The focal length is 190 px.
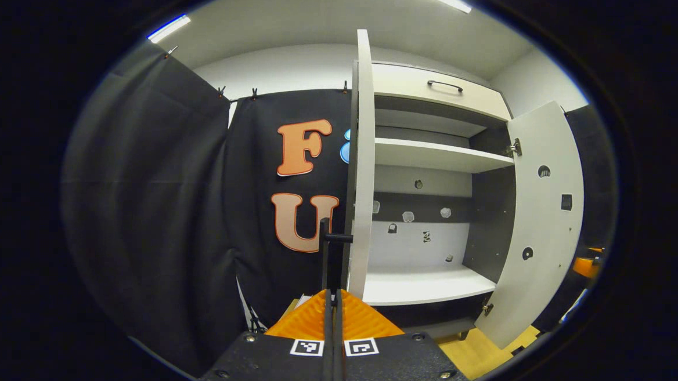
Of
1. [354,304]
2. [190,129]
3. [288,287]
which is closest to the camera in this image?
[354,304]

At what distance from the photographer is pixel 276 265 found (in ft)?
2.716

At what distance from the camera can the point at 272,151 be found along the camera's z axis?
849mm

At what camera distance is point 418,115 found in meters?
0.508

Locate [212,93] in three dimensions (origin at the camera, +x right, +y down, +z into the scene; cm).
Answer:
(-59.7, -54.1, 61.2)

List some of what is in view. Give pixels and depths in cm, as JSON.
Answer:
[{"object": "cabinet shelf", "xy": [424, 281], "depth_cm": 50.3}]

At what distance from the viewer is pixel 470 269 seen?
1.790 ft

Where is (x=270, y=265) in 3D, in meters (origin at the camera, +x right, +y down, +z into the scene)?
(-0.352, 0.431, 0.830)

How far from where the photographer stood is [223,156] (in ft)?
2.605

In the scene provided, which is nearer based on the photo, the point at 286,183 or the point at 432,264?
the point at 432,264

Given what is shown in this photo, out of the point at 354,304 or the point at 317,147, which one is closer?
the point at 354,304

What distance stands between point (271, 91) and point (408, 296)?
1.231 meters

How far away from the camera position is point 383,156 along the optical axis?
0.517m

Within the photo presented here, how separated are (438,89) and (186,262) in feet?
3.648

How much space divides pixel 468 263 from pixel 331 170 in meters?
0.772

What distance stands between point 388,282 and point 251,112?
3.660 feet

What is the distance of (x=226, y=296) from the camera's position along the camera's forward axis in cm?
69.1

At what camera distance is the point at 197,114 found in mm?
557
